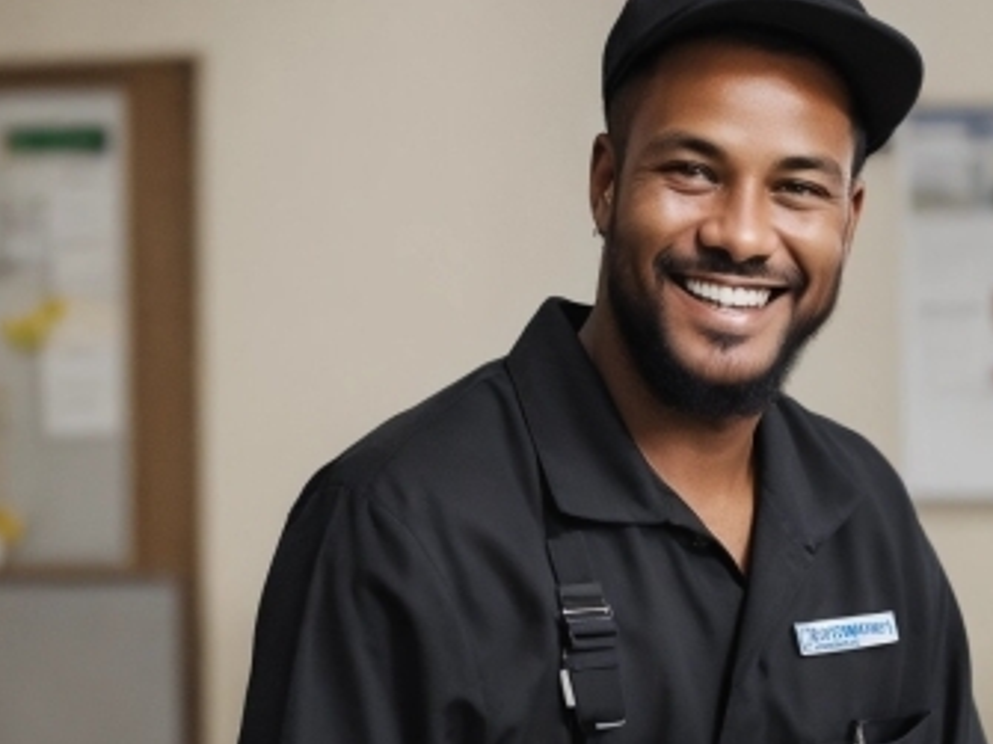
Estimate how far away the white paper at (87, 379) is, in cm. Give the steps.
Edges: (79, 303), (84, 439)
Physical span ≈ 30.3 cm
Span in the image = √((84 − 79)² + (439 − 303)²) = 136 px
Focal length ≈ 3300 px
Depth = focal length × physical span / span in the image = 3300 × 30.3 / 136 = 735.2 cm
